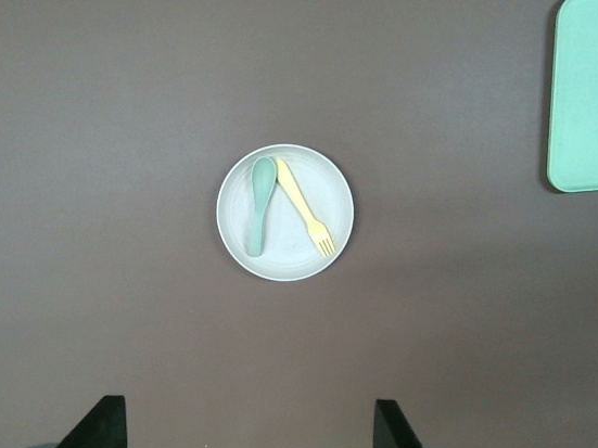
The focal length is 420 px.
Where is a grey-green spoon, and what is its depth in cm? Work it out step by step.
Position in the image: (265, 167)
Endpoints: (260, 254), (264, 158)
Size in pixels = √((264 − 260)² + (254 − 158)²) = 96 px
Real size ≈ 14.3 cm
Depth = focal length × real size ÷ size in pixels = 420 × 14.3 ÷ 96 = 62.6 cm
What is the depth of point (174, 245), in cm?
65.1
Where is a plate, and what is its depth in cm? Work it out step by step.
Position in the image: (291, 257)
Endpoints: (216, 212), (353, 212)
Size in pixels = 353 − 216 = 137 px
Real size ≈ 20.2 cm
Depth = focal length × real size ÷ size in pixels = 420 × 20.2 ÷ 137 = 61.9 cm
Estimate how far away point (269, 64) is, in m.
0.591
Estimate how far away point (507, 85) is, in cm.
58.6
